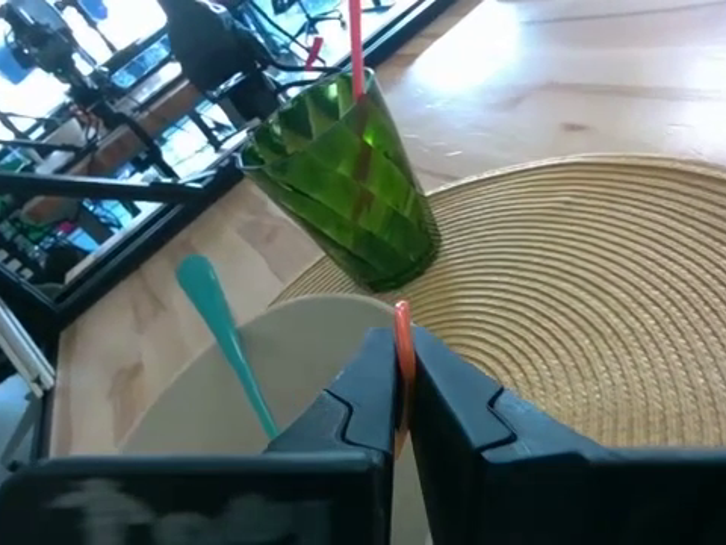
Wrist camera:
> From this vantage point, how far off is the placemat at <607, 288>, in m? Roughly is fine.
about 0.23 meters
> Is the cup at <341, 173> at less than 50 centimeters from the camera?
yes
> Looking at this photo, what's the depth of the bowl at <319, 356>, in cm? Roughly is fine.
about 24 centimeters
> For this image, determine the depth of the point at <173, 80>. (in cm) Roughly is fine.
about 153 centimeters
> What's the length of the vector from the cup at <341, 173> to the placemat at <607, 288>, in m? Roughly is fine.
about 0.14 meters
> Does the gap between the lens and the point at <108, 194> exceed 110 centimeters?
no
